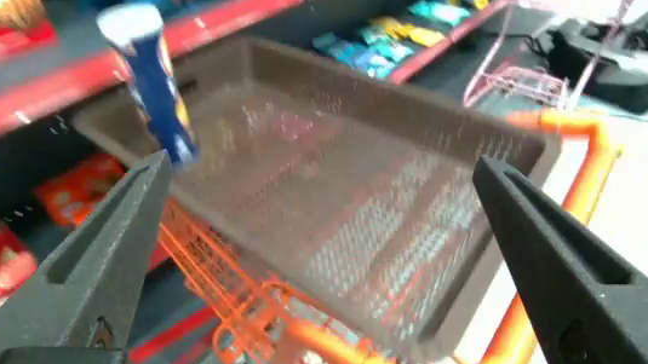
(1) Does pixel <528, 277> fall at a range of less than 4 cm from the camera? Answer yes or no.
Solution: No.
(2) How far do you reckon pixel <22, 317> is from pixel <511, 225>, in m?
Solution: Around 0.110 m, point to point.
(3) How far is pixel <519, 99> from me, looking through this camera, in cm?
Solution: The depth is 222.3 cm.
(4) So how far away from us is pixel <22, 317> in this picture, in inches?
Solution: 2.6 in, roughly.
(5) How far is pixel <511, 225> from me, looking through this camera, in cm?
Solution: I'd say 10.7 cm.
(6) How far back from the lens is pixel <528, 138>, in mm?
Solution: Depth: 470 mm.
